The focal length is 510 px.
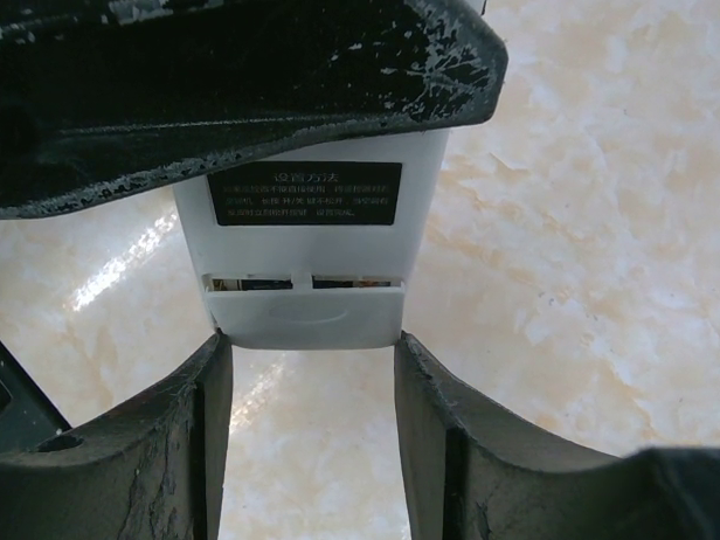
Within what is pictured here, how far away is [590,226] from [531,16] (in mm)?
144

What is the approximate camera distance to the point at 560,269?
317 millimetres

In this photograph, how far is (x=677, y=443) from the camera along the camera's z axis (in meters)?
0.305

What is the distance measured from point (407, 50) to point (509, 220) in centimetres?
26.5

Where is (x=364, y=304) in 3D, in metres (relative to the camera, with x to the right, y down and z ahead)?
(0.001, 0.009, 0.127)

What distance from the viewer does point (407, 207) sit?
100mm

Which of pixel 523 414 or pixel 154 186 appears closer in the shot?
pixel 154 186

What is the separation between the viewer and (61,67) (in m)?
0.063

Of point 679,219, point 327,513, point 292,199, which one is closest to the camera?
point 292,199

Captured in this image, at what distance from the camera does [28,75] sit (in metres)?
0.063

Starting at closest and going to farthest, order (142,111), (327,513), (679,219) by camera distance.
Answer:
1. (142,111)
2. (327,513)
3. (679,219)

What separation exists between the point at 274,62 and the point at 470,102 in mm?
30

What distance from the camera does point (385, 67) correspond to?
0.232ft

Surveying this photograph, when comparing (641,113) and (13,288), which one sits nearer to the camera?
(13,288)

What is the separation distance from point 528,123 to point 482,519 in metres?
0.307

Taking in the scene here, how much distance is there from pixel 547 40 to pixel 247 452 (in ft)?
1.064

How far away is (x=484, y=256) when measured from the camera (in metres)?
0.317

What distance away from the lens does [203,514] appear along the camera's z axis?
97 millimetres

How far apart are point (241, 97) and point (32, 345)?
304 millimetres

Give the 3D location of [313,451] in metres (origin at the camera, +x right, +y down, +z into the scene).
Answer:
(-0.028, 0.108, 0.297)

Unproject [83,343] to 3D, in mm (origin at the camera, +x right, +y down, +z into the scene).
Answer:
(-171, 45, 301)

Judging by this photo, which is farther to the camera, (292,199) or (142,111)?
(292,199)

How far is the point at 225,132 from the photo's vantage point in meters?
0.073
